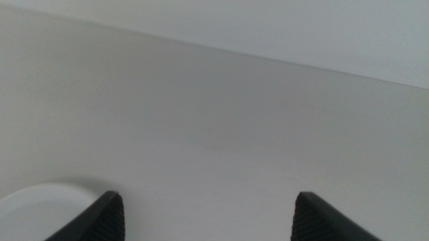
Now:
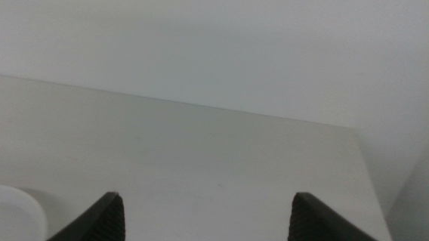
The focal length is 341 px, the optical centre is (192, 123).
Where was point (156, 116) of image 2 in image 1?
[211, 92]
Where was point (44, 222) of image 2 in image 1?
hidden
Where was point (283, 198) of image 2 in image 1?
[357, 203]
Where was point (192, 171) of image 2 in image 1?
[254, 167]
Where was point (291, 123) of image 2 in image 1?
[369, 95]
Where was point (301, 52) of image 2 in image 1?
[395, 14]
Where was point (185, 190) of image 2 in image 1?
[248, 193]
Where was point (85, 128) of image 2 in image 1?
[137, 113]
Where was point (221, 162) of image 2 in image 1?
[286, 154]
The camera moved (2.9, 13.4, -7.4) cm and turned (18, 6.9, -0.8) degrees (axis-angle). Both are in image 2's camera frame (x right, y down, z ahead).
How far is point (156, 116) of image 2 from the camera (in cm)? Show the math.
Match in image 1: (211, 92)
Lens distortion: small
Corrected for the turn = (211, 92) rotated by (-18, -6.9, 0.8) degrees = (169, 201)
Parallax in y = 201 - 116 = 85 px
Pixels from centre = 201 - 123 = 78 px
Depth = (focal length * move down - pixels from centre * move ahead) / parallax = (341 * 13.4 - 78 * (-7.4)) / 85 = (4569.4 - (-577.2)) / 85 = 5146.6 / 85 = 60.5 cm
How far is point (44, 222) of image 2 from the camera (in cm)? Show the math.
Match in image 1: hidden, so can't triangulate
Estimated depth ~ 40.7 cm
